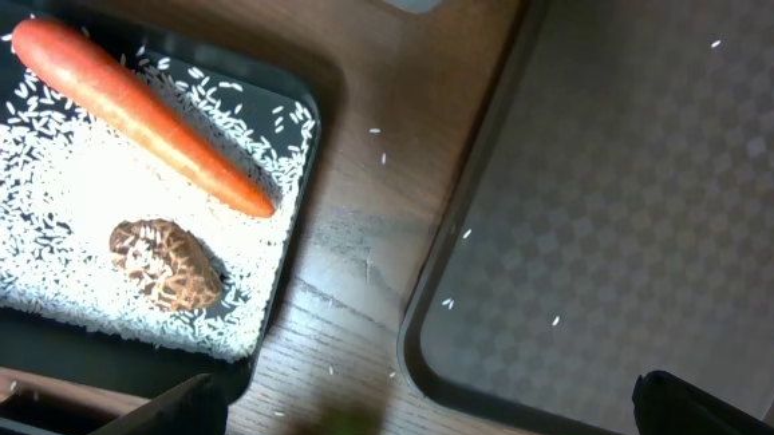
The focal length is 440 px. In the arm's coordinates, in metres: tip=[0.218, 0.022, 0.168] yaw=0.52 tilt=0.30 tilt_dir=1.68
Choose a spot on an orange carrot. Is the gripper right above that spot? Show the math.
Orange carrot: pixel (70, 62)
Where the gripper would land: (395, 243)
Error right in the image ~ -0.156 m
Error up in the image ~ 0.096 m
Image right, in the arm's axes = (cos(yaw), sin(yaw)) = (cos(0.52), sin(0.52)) = (0.868, 0.497)
Image up, in the arm's axes = (-sin(yaw), cos(yaw)) = (-0.497, 0.868)
Move = error right * image right + error up * image up = -0.156 * (0.868, 0.497) + 0.096 * (-0.497, 0.868) = (-0.183, 0.006) m
Target = tip + move = (0.218, 0.022) + (-0.183, 0.006) = (0.035, 0.028) m
Distance to move = sqrt((-0.183)**2 + 0.006**2) = 0.183 m
Lined up (within 0.02 m)? 0.183 >= 0.02, so no
